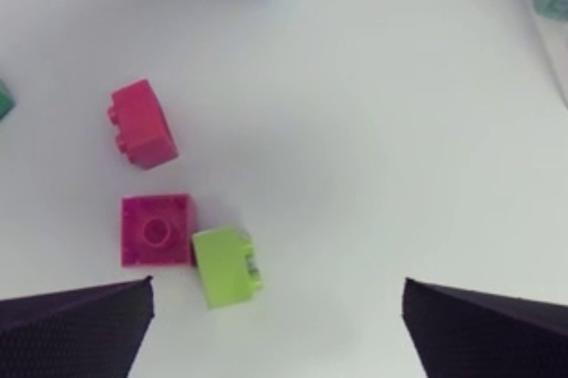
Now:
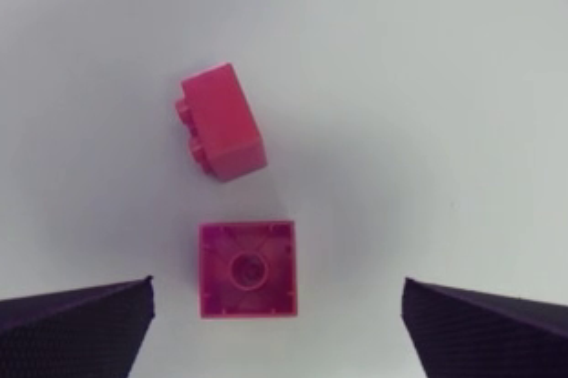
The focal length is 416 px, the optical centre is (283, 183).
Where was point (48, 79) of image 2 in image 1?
[16, 91]
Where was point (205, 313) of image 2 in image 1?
[124, 263]
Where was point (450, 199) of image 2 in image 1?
[325, 181]
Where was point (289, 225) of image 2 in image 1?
[186, 197]
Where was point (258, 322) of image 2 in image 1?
[169, 276]
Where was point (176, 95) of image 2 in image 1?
[108, 103]
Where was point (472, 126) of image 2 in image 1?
[348, 121]
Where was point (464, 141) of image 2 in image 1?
[341, 133]
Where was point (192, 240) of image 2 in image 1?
[117, 211]
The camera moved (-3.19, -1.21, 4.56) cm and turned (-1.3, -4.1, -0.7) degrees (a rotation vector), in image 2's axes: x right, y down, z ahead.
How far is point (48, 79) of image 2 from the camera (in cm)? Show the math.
Same point in image 1: (16, 91)
Lens distortion: too large to triangulate
Depth by eye: about 17.9 cm
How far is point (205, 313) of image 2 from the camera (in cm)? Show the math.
Same point in image 1: (124, 263)
Lens distortion: too large to triangulate
Depth by eye: about 12.9 cm
